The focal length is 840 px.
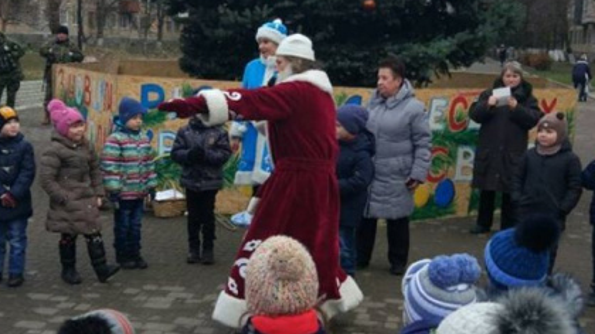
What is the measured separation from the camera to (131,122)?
25.0 feet

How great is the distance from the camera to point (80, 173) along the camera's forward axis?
714cm

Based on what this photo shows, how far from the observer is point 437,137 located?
32.4ft

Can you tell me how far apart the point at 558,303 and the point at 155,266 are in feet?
18.8

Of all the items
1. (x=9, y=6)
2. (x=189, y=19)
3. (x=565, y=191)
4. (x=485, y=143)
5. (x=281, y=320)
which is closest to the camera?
(x=281, y=320)

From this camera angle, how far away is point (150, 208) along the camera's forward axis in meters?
9.84

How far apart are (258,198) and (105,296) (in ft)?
6.29

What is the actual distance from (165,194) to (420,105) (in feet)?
11.0

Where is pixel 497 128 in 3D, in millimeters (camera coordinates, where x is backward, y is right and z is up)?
(-9088, 2170, 422)

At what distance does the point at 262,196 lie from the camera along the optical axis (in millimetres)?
5426

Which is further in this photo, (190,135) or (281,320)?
(190,135)

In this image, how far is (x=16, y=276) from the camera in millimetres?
7091

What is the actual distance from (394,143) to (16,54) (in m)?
10.1

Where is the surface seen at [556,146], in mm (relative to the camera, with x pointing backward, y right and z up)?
(-7063, 2172, 172)

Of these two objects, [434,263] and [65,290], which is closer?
[434,263]

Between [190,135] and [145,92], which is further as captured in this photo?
[145,92]

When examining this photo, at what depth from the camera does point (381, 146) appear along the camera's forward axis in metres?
7.90

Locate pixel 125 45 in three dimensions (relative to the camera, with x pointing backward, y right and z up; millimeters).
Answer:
(-60537, -12504, 8797)

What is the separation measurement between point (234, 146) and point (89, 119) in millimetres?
2678

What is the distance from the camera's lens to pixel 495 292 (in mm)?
3553

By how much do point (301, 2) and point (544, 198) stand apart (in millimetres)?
4741

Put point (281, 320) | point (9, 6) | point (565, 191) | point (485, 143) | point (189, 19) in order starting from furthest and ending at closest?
1. point (9, 6)
2. point (189, 19)
3. point (485, 143)
4. point (565, 191)
5. point (281, 320)

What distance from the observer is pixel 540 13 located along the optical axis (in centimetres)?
6679
